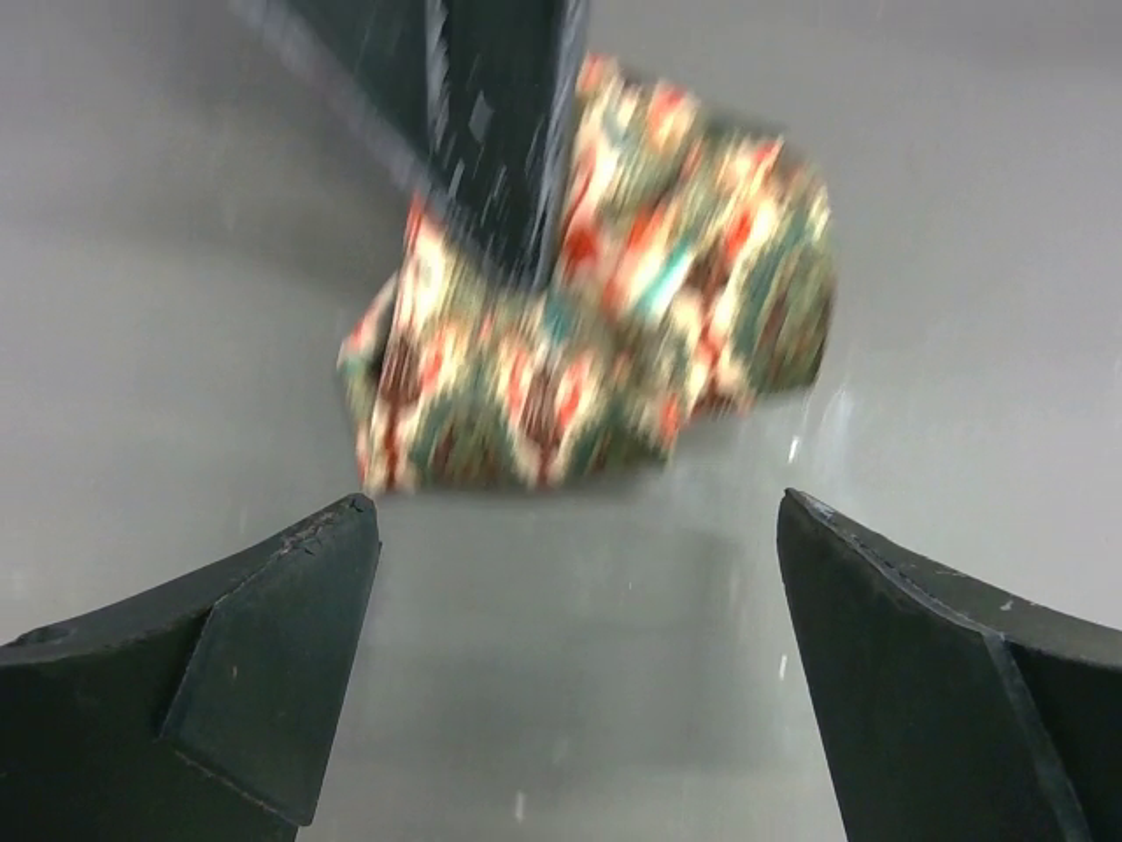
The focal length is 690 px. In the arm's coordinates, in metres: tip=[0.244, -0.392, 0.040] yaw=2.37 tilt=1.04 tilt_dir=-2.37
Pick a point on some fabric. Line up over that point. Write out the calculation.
Fabric: pixel (684, 307)
Where the gripper would land: (571, 514)
Error right in the picture: about 0.021 m
Error up in the picture: about 0.039 m
Picture right, in the arm's axes = (cos(yaw), sin(yaw)) = (cos(2.37), sin(2.37)) = (-0.717, 0.697)
Picture up, in the arm's axes = (-sin(yaw), cos(yaw)) = (-0.697, -0.717)
Move = error right * picture right + error up * picture up = 0.021 * (-0.717, 0.697) + 0.039 * (-0.697, -0.717) = (-0.042, -0.013) m
Target = tip + move = (0.244, -0.392) + (-0.042, -0.013) = (0.202, -0.405) m
Distance to move = sqrt((-0.042)^2 + (-0.013)^2) = 0.044 m
Already lined up (within 0.02 m)? 0.044 >= 0.02, so no
